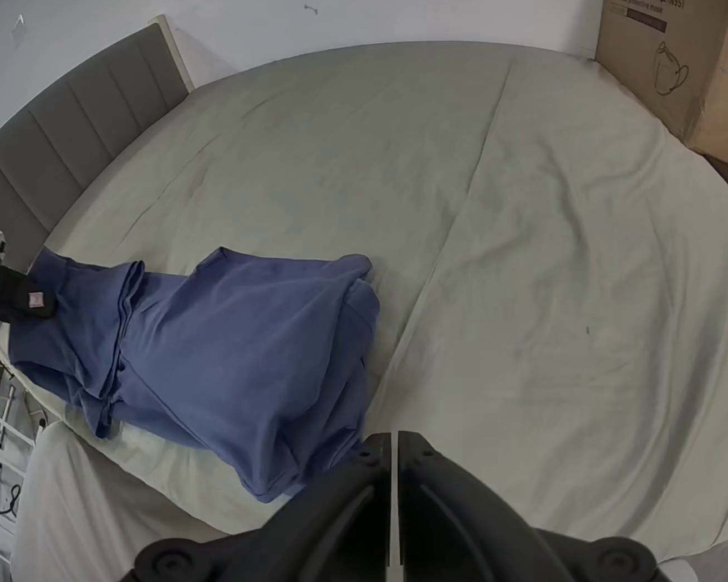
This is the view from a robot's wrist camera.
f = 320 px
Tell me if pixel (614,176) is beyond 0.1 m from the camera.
yes

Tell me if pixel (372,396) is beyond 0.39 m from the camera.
no

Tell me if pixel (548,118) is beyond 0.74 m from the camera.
no

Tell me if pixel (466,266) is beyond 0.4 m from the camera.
no

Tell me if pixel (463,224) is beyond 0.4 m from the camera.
no

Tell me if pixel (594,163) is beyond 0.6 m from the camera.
no

